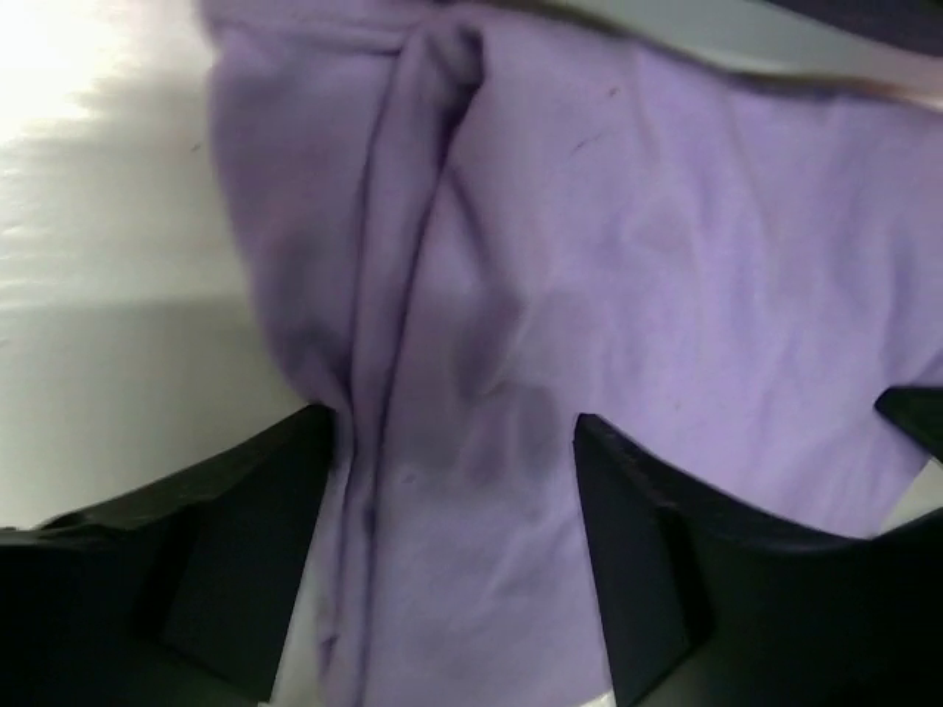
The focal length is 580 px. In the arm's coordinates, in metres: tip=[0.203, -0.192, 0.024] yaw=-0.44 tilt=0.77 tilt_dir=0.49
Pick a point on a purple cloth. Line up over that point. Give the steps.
Purple cloth: at (665, 295)
Going straight down, the gripper lands at: (430, 410)
Gap right in the image ≈ 0.083 m
Gap up in the image ≈ 0.025 m
Image right, in the arm's axes = (cos(yaw), sin(yaw)) = (cos(-0.44), sin(-0.44)) = (0.905, -0.426)
Image up, in the arm's axes = (-sin(yaw), cos(yaw)) = (0.426, 0.905)
Move = gap right * image right + gap up * image up = 0.083 * (0.905, -0.426) + 0.025 * (0.426, 0.905) = (0.086, -0.013) m
New position = tip + move = (0.203, -0.192) + (0.086, -0.013) = (0.289, -0.205) m
Length of the move = sqrt(0.086^2 + (-0.013)^2) = 0.087 m
Already lined up (within 0.02 m)? 0.087 >= 0.02, so no
